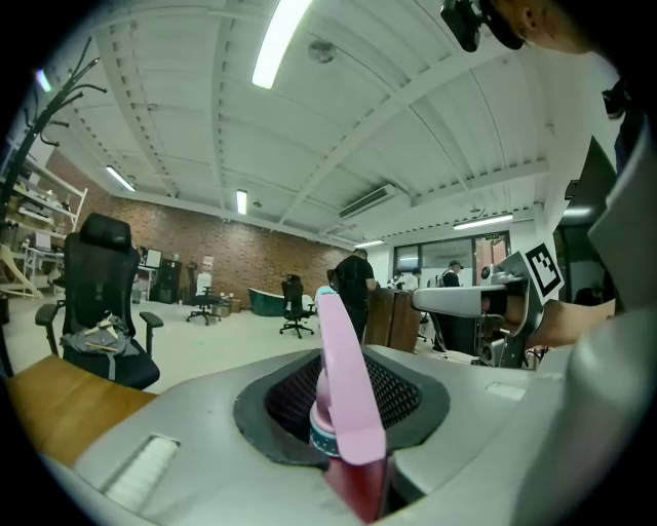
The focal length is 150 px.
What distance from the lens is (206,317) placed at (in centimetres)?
223.8

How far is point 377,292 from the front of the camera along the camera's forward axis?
6.694ft

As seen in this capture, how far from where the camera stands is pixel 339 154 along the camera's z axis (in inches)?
70.01

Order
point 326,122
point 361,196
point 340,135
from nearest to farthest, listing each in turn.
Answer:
point 326,122 → point 340,135 → point 361,196

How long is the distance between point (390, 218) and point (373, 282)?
101.80 inches

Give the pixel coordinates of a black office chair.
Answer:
[98,304]

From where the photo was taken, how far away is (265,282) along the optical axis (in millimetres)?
4046

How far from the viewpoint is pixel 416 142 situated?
1.504 meters

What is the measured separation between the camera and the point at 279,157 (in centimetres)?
207.5

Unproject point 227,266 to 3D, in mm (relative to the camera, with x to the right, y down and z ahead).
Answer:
(-2683, 66, 3533)

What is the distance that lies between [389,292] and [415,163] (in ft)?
6.216

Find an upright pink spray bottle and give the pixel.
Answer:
[346, 406]

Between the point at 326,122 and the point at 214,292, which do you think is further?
the point at 214,292

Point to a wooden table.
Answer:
[46, 404]

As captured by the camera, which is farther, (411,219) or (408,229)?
(408,229)

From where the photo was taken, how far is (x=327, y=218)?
409.4 centimetres

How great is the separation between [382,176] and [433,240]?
2868 mm

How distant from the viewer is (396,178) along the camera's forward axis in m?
2.272

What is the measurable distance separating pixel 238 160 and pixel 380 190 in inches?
96.48

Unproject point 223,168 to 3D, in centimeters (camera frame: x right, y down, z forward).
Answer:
(-201.7, -176.6, 225.8)
